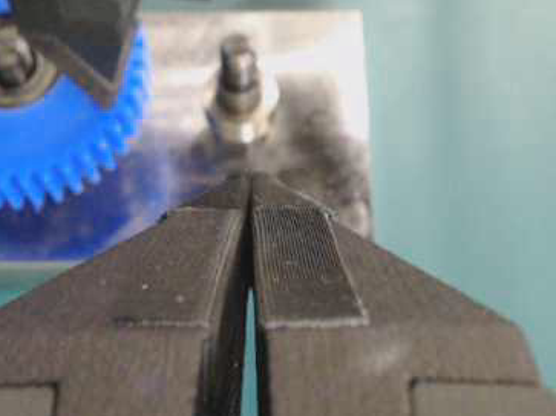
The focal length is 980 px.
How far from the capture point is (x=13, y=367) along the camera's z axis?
3.13 inches

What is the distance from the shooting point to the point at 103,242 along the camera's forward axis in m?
0.294

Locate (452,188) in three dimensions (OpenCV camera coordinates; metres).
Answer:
(0.057, -0.006, 0.318)

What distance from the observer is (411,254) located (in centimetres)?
31.0

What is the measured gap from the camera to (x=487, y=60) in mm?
337

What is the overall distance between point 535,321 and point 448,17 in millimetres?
112

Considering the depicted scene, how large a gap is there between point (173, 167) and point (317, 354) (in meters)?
0.226

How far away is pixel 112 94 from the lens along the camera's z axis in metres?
0.245

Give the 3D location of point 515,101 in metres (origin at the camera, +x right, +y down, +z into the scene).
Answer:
(0.081, -0.036, 0.331)

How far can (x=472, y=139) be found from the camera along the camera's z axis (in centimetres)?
32.5

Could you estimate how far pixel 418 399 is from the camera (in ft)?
0.251

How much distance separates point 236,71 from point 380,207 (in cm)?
7.7

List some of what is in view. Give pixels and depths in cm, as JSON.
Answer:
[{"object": "plate", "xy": [320, 106], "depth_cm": 31.0}]

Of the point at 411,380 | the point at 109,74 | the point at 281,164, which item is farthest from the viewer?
the point at 281,164

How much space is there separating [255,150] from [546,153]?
98mm

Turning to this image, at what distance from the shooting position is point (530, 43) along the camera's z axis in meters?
0.340

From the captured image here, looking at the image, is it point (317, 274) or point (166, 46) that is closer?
point (317, 274)

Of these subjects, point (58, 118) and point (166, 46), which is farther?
point (166, 46)
